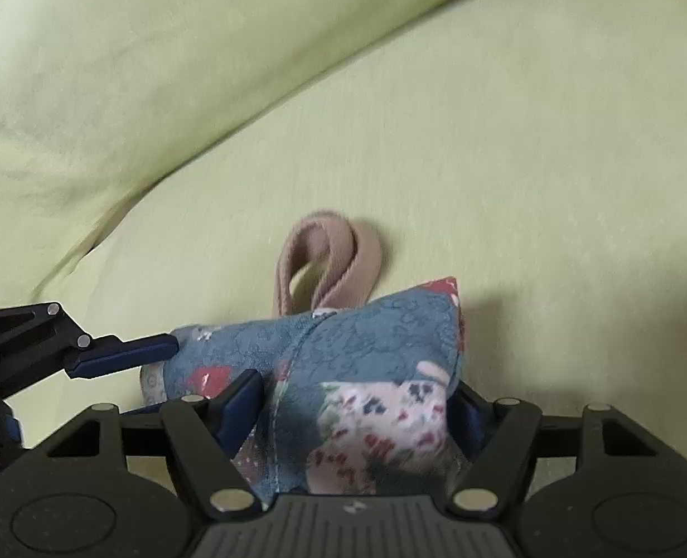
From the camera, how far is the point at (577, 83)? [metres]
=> 0.201
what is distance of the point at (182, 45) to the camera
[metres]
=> 0.398
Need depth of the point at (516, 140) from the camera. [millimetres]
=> 205
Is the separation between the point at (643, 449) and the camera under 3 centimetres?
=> No.
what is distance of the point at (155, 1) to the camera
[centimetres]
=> 35.1
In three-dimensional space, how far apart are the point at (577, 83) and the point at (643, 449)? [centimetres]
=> 22.1
